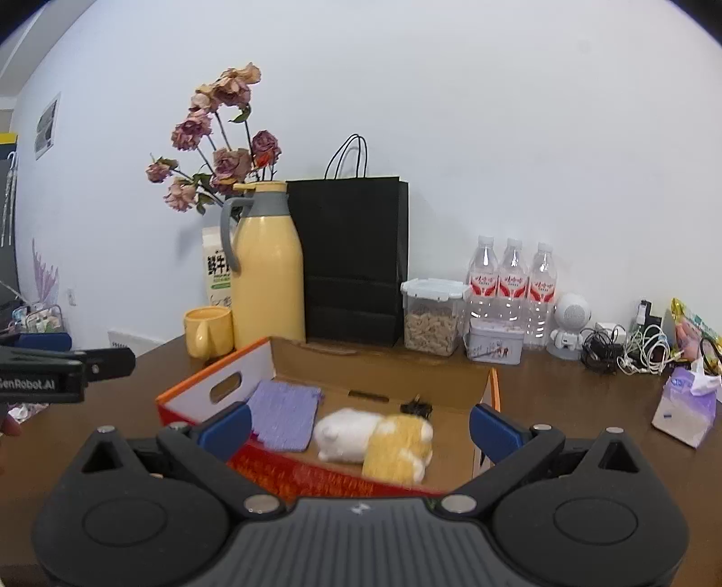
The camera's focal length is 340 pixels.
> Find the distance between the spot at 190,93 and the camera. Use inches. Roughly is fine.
approximately 29 inches
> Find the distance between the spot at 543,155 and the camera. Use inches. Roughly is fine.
approximately 22 inches
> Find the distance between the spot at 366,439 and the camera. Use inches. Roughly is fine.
approximately 12 inches
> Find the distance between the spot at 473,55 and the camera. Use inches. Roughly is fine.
approximately 21 inches
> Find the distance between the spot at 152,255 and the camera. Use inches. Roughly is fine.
approximately 37 inches
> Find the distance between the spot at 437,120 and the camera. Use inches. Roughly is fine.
approximately 24 inches
